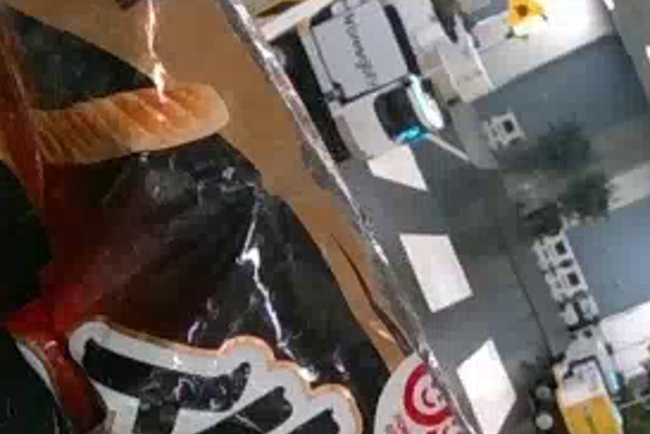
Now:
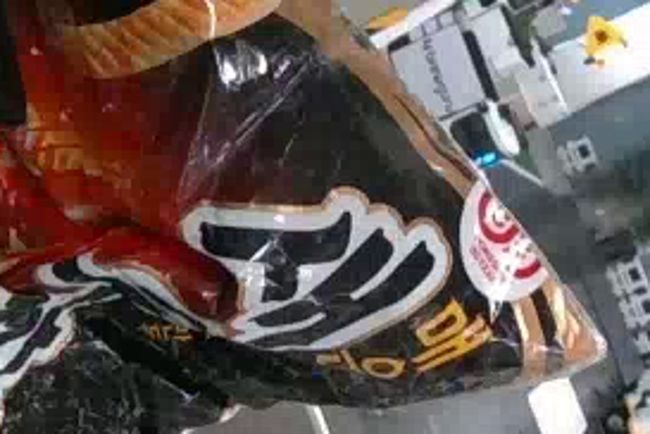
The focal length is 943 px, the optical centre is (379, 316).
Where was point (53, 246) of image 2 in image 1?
moved
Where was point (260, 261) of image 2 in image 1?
moved
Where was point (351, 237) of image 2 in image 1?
moved
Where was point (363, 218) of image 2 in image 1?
moved
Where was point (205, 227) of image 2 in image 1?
moved
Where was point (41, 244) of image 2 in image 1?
moved
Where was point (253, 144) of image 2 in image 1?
moved
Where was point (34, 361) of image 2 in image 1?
moved
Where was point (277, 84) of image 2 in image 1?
moved
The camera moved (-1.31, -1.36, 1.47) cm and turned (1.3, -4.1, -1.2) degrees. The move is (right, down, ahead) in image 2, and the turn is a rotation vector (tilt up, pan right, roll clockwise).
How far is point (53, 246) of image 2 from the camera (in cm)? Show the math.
In image 1: it moved, so can't triangulate
Depth by eye ~ 17.3 cm
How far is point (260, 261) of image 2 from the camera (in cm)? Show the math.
In image 1: it moved, so can't triangulate
Depth by eye ~ 14.6 cm
